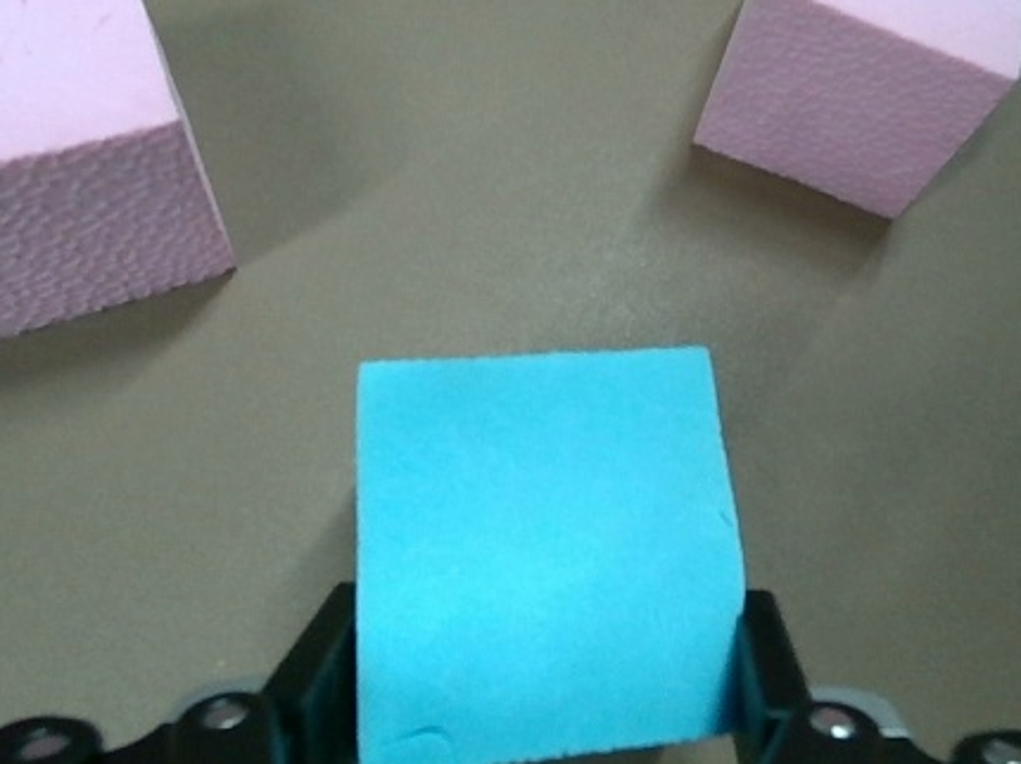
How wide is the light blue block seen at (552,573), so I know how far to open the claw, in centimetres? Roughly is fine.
6 centimetres
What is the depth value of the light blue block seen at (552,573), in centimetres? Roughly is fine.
14 centimetres
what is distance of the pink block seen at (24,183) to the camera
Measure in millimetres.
155 millimetres
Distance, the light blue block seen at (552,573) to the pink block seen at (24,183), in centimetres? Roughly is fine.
11 centimetres
